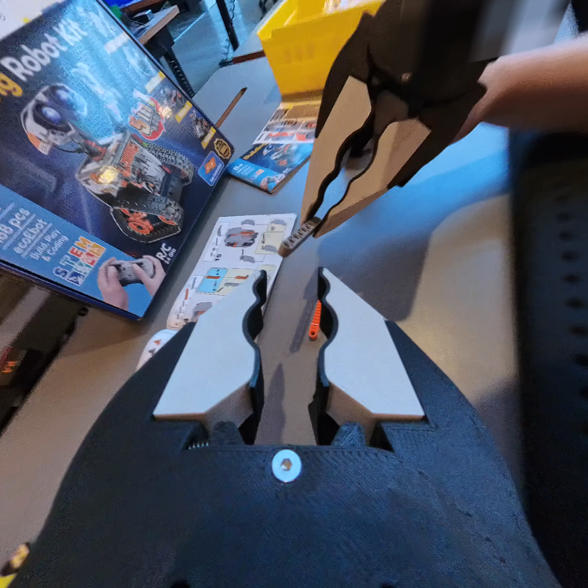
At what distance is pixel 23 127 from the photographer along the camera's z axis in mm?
232

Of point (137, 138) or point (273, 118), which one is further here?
point (273, 118)

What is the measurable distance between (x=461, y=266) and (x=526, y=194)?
94 millimetres

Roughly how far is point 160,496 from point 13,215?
0.31m

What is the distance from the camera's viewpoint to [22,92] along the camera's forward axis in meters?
0.23

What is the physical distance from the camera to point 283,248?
15.5 cm

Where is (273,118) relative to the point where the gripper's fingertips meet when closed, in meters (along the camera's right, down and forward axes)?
(-0.039, -0.329, 0.329)

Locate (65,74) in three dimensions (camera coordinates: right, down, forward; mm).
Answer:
(-239, -230, 259)

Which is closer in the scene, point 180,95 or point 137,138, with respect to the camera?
point 137,138

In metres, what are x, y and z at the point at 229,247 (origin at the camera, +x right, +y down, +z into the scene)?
(-0.089, -0.063, 0.338)

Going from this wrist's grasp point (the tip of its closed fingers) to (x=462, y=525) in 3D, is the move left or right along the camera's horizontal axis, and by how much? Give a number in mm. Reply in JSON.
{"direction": "right", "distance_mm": 30}

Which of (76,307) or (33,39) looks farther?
(76,307)

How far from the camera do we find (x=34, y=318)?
0.39 m

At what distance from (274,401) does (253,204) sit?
0.918 ft

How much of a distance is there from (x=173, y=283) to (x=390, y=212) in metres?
0.29

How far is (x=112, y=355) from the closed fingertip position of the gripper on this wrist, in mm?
287

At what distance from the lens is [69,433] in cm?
27.0

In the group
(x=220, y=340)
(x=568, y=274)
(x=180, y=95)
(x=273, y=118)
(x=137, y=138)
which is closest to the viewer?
(x=220, y=340)

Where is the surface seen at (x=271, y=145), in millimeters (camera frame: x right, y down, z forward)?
(-40, -260, 434)

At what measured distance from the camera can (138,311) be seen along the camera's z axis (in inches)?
11.43

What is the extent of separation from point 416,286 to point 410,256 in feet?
0.12

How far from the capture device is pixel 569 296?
0.601 ft

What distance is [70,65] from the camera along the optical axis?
262 mm

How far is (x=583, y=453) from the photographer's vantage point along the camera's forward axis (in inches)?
5.63

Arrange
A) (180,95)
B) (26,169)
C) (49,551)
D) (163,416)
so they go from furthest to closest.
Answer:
(180,95)
(26,169)
(163,416)
(49,551)

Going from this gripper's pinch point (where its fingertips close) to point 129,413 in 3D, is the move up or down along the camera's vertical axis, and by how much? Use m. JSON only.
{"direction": "down", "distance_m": 0.045}

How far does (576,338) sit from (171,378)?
250 millimetres
